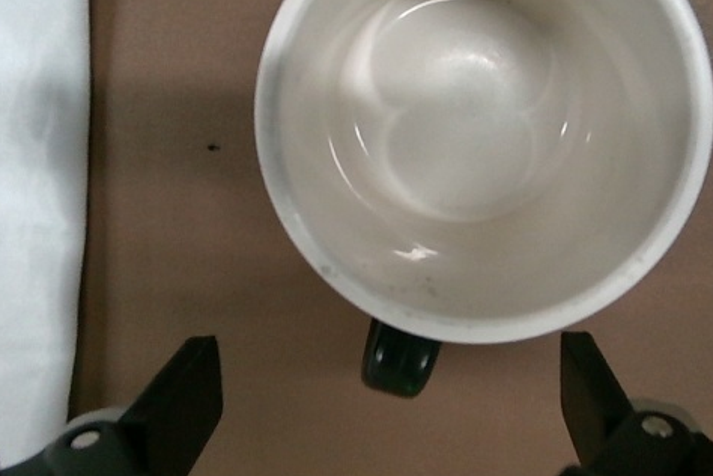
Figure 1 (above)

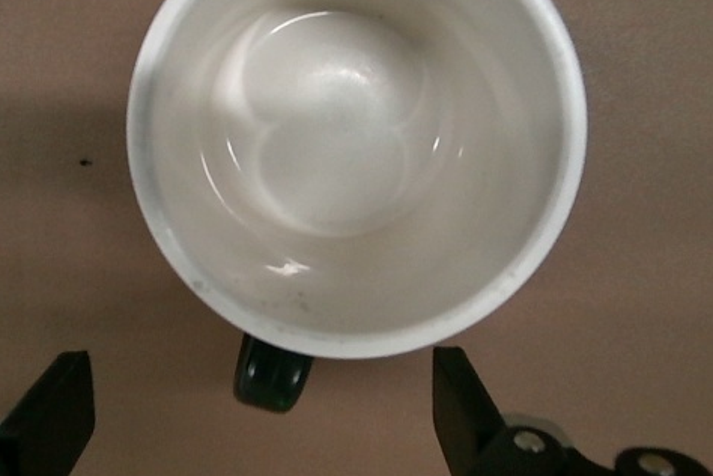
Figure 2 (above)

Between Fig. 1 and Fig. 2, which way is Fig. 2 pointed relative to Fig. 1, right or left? Right.
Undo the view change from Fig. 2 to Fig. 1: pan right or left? Right.
